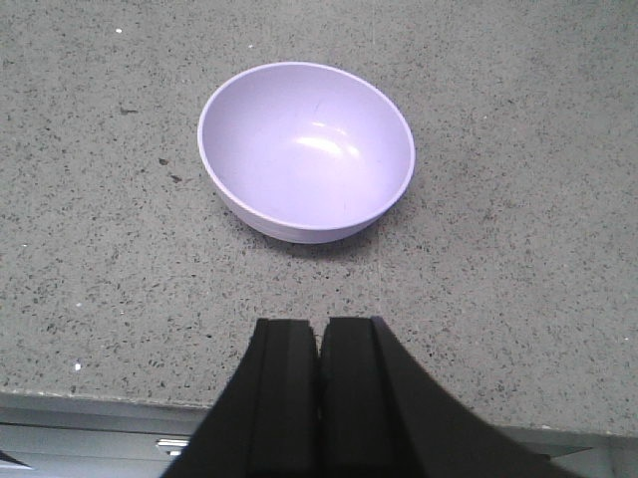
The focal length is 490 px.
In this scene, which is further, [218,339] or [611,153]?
[611,153]

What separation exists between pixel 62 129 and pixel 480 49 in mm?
376

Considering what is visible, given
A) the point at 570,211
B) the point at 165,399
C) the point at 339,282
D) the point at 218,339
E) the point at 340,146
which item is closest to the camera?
the point at 165,399

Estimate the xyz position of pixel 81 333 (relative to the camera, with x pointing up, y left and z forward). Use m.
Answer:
(-0.062, 0.134, 0.282)

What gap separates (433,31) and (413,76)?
7.4 cm

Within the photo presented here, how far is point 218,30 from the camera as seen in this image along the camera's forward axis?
1.441ft

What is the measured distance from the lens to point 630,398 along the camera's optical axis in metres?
0.310

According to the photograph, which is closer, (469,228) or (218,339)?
(218,339)

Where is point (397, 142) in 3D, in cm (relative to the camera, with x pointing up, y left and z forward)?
(5.3, -5.2, 32.4)

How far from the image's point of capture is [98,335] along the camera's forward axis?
0.929 ft

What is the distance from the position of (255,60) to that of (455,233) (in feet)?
0.730

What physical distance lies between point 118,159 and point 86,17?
160 mm

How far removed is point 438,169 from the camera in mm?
388

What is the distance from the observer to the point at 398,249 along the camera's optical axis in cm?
34.2

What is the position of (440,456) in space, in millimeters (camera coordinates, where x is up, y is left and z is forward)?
(-30, -16, 65)

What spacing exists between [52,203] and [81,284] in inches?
2.50

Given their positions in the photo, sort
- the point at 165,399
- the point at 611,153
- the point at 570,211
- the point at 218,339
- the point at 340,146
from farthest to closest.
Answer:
the point at 611,153 → the point at 570,211 → the point at 340,146 → the point at 218,339 → the point at 165,399

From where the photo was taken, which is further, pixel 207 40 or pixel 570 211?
pixel 207 40

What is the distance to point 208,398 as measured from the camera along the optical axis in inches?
10.77

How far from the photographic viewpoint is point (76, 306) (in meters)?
0.290

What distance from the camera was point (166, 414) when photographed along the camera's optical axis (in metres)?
0.279

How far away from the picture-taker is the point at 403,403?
7.8cm

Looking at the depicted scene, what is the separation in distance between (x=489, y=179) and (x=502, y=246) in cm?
6.1
